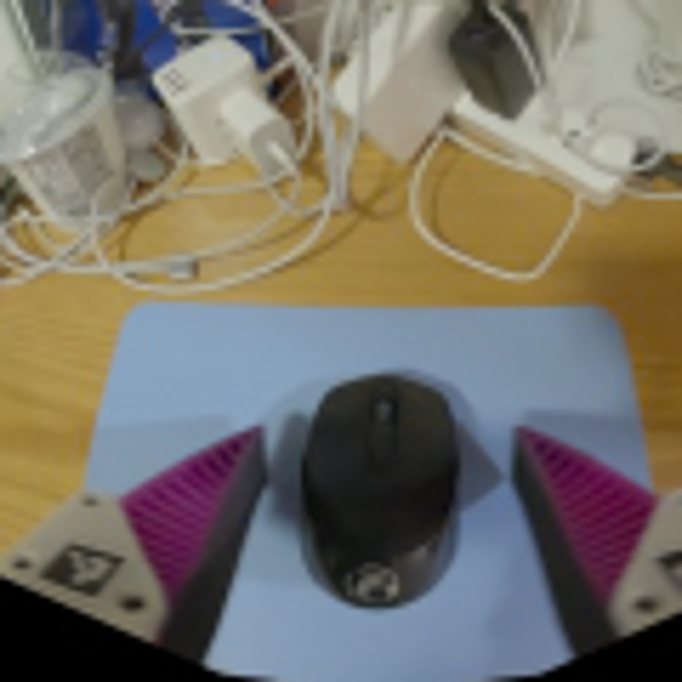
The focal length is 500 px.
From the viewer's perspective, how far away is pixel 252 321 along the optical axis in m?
0.257

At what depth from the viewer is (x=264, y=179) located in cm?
29.4

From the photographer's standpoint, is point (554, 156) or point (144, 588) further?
point (554, 156)

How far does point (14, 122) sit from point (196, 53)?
135 millimetres

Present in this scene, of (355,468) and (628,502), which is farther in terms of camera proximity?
(355,468)

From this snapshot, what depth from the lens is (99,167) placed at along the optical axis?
0.892ft

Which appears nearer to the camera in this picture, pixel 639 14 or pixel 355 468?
pixel 355 468

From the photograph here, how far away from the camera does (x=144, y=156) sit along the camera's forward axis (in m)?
0.320

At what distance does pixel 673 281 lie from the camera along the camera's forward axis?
0.791 feet

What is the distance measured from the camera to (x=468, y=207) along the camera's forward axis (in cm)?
28.2

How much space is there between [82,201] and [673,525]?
1.096 ft

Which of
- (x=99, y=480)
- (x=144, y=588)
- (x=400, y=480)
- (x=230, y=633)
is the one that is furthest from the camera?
(x=99, y=480)

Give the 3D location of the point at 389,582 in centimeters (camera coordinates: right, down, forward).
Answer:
(1.4, 8.2, 15.2)

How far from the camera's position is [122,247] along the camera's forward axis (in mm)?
293

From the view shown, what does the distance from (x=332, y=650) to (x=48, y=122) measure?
1.024 feet

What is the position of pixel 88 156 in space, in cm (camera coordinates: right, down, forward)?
(-15.6, -10.3, 25.9)

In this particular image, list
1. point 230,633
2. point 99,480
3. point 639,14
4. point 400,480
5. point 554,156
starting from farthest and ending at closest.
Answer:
point 639,14
point 554,156
point 99,480
point 230,633
point 400,480

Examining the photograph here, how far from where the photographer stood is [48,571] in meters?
0.077

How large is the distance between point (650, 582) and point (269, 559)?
161mm

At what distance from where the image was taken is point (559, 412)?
0.215 metres

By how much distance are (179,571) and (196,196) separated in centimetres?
26.6

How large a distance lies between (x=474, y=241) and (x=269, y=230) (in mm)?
119

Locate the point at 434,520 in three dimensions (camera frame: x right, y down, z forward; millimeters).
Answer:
(30, 61, 157)
